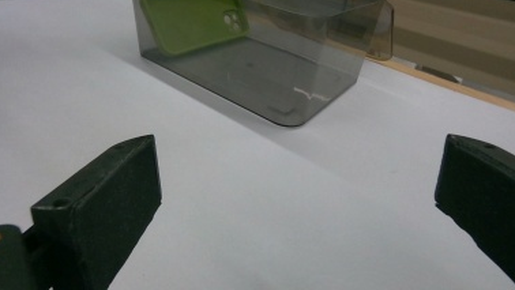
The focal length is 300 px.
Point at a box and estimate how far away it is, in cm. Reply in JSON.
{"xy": [267, 34], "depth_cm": 23.0}
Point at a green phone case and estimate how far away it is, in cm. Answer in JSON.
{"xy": [195, 14], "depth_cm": 26.7}
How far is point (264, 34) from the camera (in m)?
0.23
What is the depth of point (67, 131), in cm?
22.3
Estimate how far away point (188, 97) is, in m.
0.29
